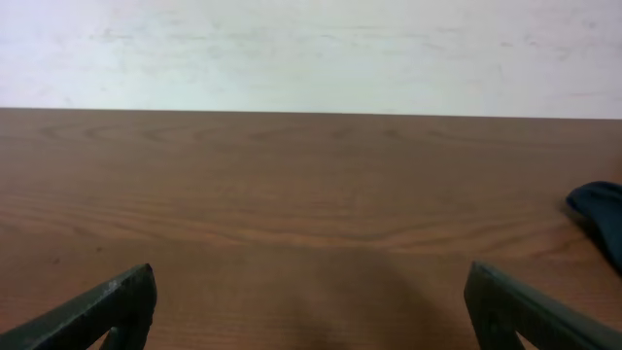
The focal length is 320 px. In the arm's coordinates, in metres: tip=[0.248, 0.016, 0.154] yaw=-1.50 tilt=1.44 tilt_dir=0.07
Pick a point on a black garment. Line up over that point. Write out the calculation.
Black garment: pixel (595, 199)
Going straight down, the gripper lands: below the picture
Offset right in the picture ≈ 0.295 m
Offset up in the picture ≈ 0.203 m
Picture right, in the arm's axes = (cos(yaw), sin(yaw)) = (cos(-1.50), sin(-1.50)) = (0.071, -0.997)
Picture up, in the arm's axes = (-sin(yaw), cos(yaw)) = (0.997, 0.071)
Move = offset right × picture right + offset up × picture up = 0.295 × (0.071, -0.997) + 0.203 × (0.997, 0.071) = (0.223, -0.280) m
New position = tip + move = (0.248, 0.016) + (0.223, -0.280) = (0.471, -0.264) m
Distance to move = √(0.223² + (-0.280)²) = 0.358 m
Lined up to begin with (within 0.02 m)? 0.358 ≥ 0.02, so no
